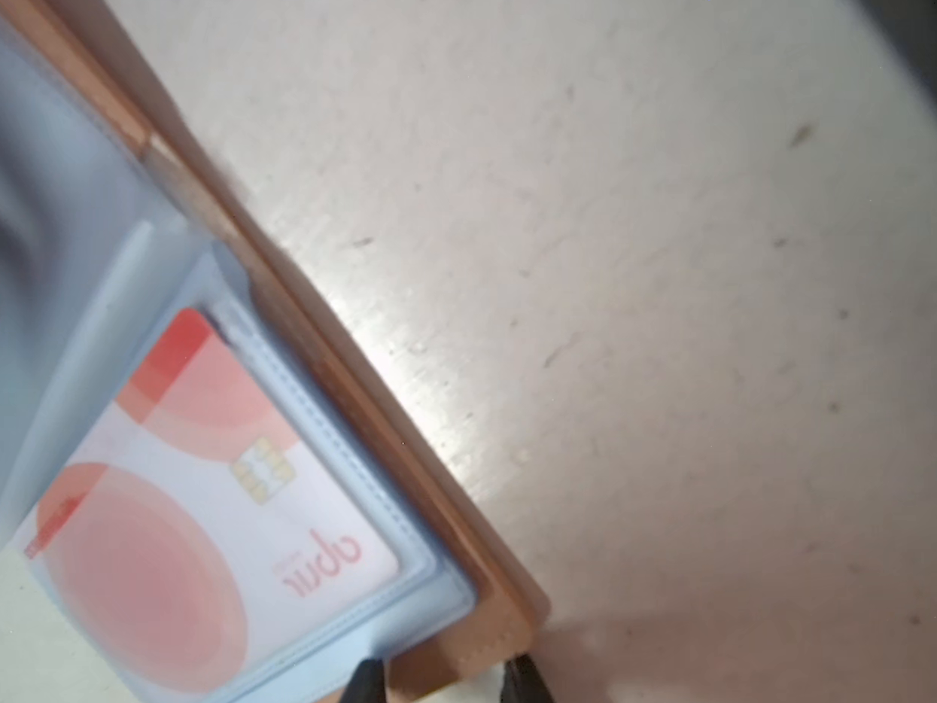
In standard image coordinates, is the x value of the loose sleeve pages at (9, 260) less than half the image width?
Yes
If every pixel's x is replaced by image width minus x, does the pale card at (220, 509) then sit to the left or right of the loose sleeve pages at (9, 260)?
Left
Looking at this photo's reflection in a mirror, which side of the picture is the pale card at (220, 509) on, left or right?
Right
